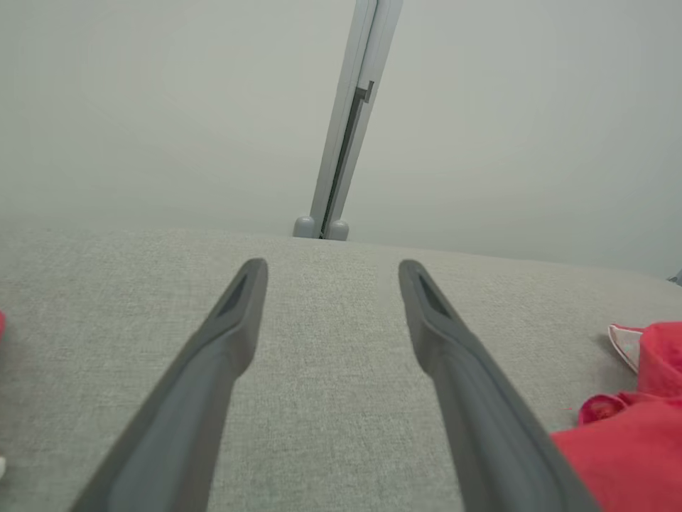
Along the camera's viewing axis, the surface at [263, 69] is 53.7 centimeters out.
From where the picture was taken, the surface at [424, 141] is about 65.1 centimeters away.
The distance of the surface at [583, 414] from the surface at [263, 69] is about 57.9 centimeters.
